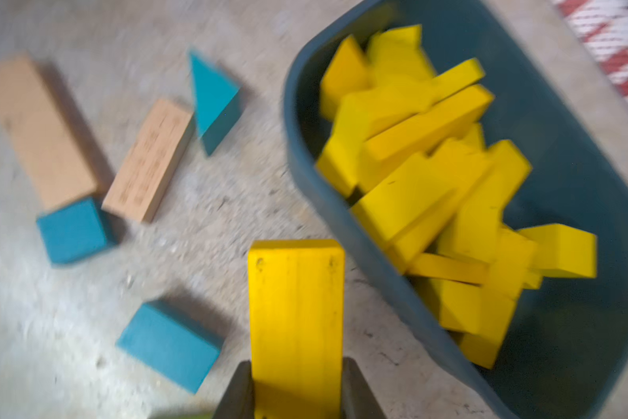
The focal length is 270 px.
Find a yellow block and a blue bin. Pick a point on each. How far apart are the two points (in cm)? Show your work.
Yellow block: at (296, 270), depth ≈ 7.8 cm
Blue bin: at (578, 323), depth ≈ 18.1 cm
Gap across the image ≈ 19.9 cm
Depth gap = 18.1 − 7.8 = 10.3 cm
Distance = √(gap across the image² + depth gap²) = √(19.9² + 10.3²) = 22.4 cm
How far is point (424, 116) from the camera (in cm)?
15.6
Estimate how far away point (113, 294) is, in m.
0.166
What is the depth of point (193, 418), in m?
0.161
